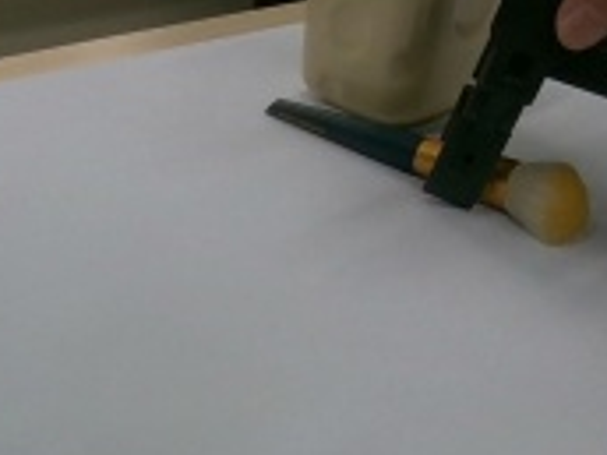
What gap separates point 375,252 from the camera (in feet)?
1.021

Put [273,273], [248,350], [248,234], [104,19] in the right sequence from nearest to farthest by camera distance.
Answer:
1. [248,350]
2. [273,273]
3. [248,234]
4. [104,19]

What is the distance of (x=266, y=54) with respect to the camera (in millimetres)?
505

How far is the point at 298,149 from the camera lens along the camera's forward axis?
38.7 centimetres

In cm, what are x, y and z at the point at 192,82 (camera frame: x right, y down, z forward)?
(-6.6, -8.4, 45.3)

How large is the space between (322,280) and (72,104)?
0.659 ft

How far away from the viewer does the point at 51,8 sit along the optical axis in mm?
1564

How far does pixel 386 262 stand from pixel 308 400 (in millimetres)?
87

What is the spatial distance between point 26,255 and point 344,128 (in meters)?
0.176

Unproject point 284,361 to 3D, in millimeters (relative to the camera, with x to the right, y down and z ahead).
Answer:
(-7, 43, 246)

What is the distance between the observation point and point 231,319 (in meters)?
0.263

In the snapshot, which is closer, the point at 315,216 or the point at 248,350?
the point at 248,350

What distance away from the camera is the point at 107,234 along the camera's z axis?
0.301 m

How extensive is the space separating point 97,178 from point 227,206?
0.206 ft

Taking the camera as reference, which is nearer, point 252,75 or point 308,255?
point 308,255

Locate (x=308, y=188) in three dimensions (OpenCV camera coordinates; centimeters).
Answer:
(0.1, -1.7, 35.1)

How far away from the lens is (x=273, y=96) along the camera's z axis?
1.449 feet

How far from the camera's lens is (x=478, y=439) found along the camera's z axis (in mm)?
227

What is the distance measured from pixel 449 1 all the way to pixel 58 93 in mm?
210

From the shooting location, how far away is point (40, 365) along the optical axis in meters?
0.231

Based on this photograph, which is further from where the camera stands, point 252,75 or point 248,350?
point 252,75

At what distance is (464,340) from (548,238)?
7.9cm

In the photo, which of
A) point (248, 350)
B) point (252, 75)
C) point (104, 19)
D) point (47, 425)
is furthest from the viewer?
point (104, 19)
